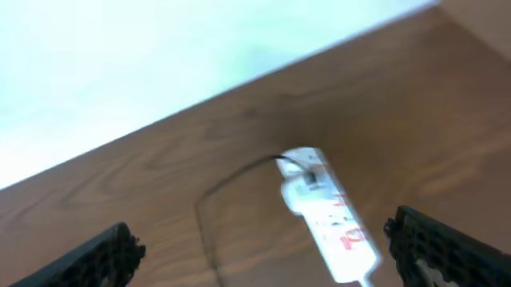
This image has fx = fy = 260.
Query: I need to center on the white adapter @ <316, 200>. Shift left or right?
Result: right
Query: How far into the scene is the white adapter @ <316, 200>, counting from the camera (centimetres)? Leave out the unit.
Result: 36.6
